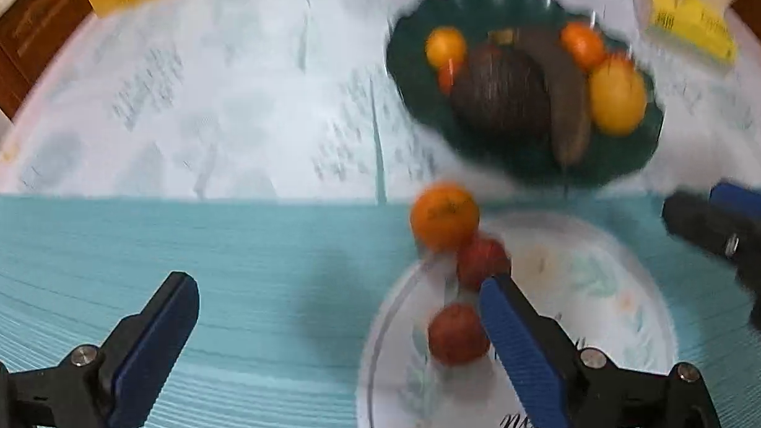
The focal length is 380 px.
(1) I'd like to know the distance between the small orange at column 445, row 217 and the green plate at column 469, row 10. Answer in cm.
Solution: 23.6 centimetres
(2) Edge to edge, how wide is the small orange at column 445, row 217, in cm?
Solution: 3.8 centimetres
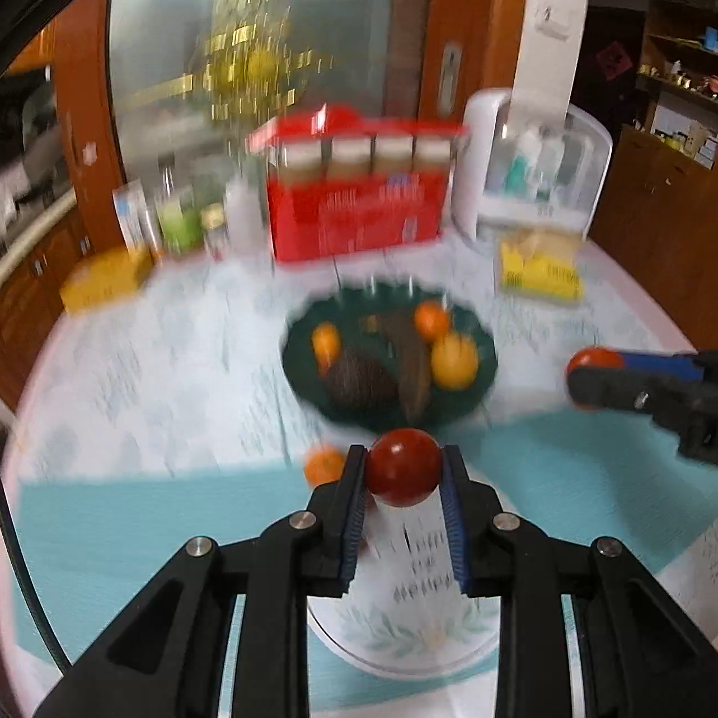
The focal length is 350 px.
(3) I'd like to know the distance between the green plate at column 383, row 297 and the small orange at column 432, row 320. Answer in cm.
Solution: 9.3 centimetres
(4) Edge to edge, how wide is the avocado at column 358, row 380, in cm?
Solution: 6.0 centimetres
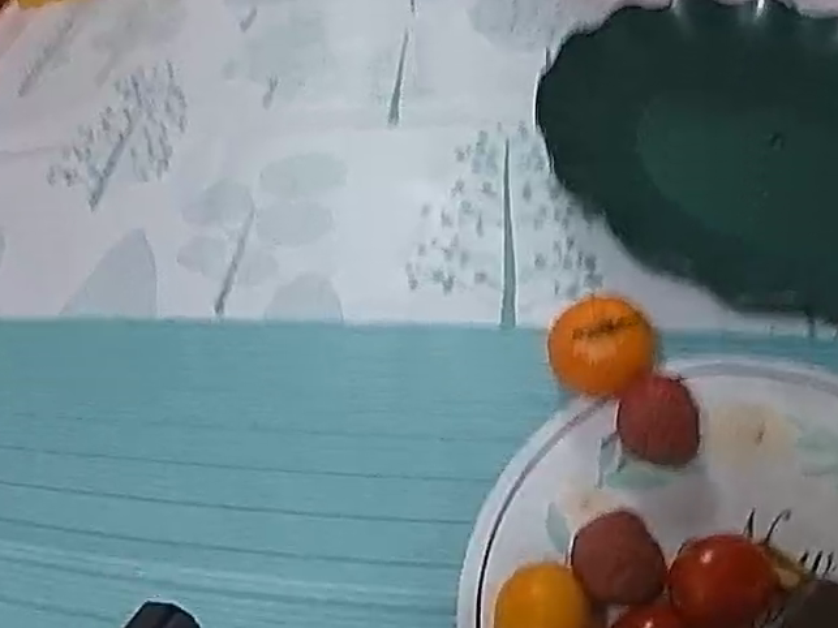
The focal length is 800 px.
(5) I'd like to know the distance between the small orange at column 604, row 345 and the white plate at column 807, row 451. Answer in cm.
Solution: 8.9 centimetres
